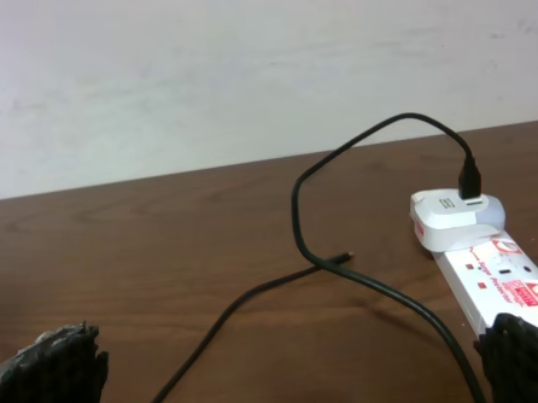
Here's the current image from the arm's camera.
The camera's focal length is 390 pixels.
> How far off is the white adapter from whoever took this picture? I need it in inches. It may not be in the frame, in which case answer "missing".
12.5 inches
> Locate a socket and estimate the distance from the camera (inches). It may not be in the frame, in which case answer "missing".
(508, 280), 11.3 inches
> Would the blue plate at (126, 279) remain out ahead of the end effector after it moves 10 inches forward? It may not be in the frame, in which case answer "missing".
missing
